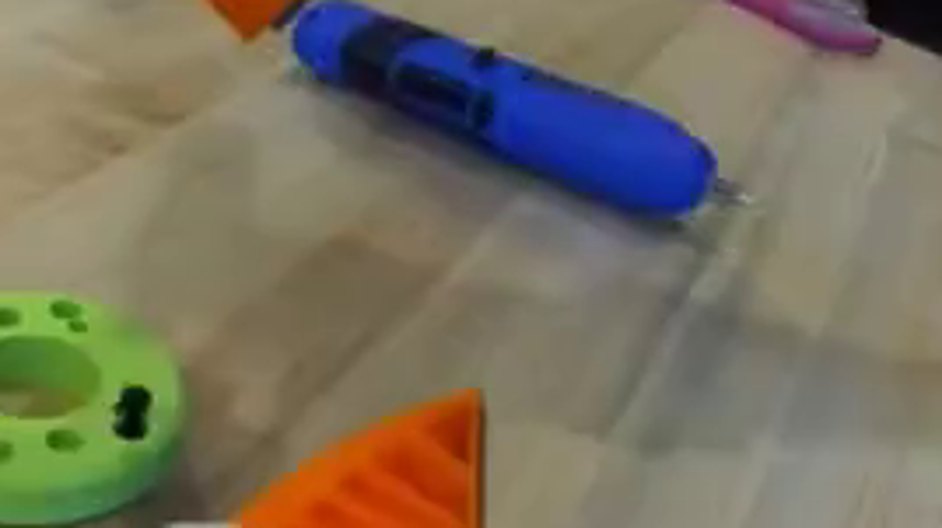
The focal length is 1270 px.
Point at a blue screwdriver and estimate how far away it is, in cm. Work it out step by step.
Position in the image: (569, 131)
Edges: (504, 155), (538, 70)
Size in the image = sqrt((538 - 504)^2 + (155 - 70)^2) = 92 px
Actual size ≈ 4.1 cm
Distance = focal length * actual size / size in the image = 1270 * 4.1 / 92 = 56.6 cm
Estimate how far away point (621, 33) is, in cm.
77.6
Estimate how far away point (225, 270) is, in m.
0.476
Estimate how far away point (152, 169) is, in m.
0.519
